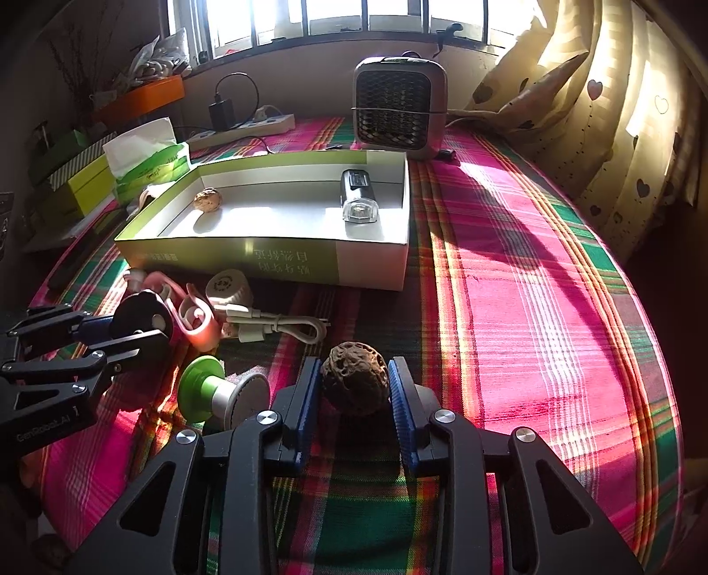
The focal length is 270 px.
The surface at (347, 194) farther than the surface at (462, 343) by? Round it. about 7 cm
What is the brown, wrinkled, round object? It looks like a walnut.
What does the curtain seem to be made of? It seems to be made of fabric.
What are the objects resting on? They are on a table covered with a colourful plaid cloth.
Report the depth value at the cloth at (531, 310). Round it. about 15 cm
